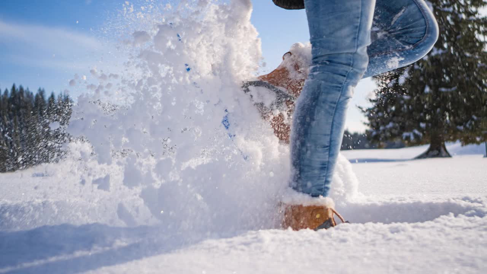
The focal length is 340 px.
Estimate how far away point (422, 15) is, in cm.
80.4
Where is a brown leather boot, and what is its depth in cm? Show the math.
Pixel: (288, 86)
Endpoints: (279, 138), (290, 53)
Apparent size = sqrt((290 - 279)^2 + (138 - 53)^2) = 86 px
True size: about 22.0 cm
Depth = focal length * true size / apparent size = 340 * 22.0 / 86 = 87.0 cm
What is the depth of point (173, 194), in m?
0.774
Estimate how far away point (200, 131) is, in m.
0.813
